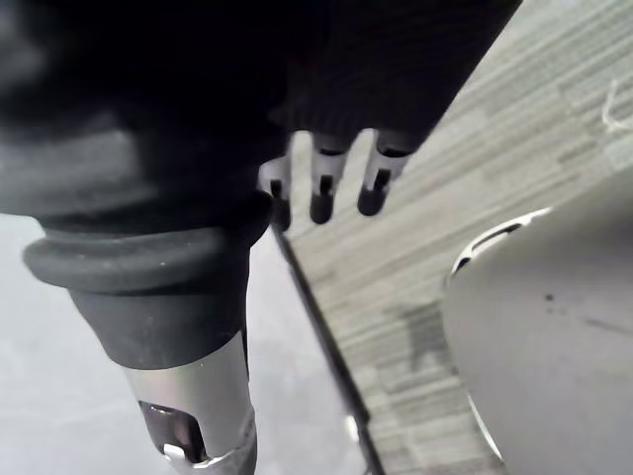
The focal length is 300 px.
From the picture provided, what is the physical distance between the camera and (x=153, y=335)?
0.219 feet

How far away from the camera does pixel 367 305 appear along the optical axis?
2.041 feet

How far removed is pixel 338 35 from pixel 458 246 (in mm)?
574

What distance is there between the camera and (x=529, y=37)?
50.4cm

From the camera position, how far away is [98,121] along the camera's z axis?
0.116 ft

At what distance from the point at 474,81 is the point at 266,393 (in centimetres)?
63.5

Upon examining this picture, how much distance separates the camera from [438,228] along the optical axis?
1.846 ft

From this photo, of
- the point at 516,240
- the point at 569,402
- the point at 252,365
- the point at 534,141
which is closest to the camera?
the point at 569,402

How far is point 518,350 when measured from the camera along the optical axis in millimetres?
142

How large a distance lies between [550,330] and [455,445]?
542 mm

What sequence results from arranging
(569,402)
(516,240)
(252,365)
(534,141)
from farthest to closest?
(534,141)
(252,365)
(516,240)
(569,402)

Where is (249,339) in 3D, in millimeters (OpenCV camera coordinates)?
(-85, 137, 451)

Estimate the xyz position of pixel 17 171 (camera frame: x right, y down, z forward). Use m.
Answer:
(-0.038, -0.010, 0.039)

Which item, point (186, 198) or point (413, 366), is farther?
point (413, 366)

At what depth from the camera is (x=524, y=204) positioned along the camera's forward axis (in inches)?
19.73

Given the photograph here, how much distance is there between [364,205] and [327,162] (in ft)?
0.27

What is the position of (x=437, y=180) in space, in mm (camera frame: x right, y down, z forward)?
(249, -130, 566)

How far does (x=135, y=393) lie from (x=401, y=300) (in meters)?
0.57

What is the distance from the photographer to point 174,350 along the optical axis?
0.07 meters

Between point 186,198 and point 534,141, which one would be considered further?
point 534,141

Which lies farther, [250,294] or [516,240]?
[250,294]

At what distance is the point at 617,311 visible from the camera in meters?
0.11
